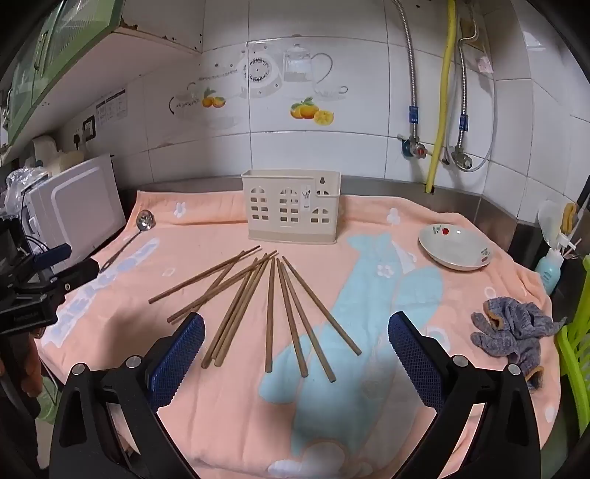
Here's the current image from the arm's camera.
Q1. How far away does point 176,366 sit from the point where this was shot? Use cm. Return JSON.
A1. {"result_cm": 7.3}

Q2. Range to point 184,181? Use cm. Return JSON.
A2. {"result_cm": 54.6}

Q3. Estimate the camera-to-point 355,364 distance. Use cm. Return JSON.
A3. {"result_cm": 23.6}

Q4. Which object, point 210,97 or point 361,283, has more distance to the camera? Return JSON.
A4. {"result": "point 210,97"}

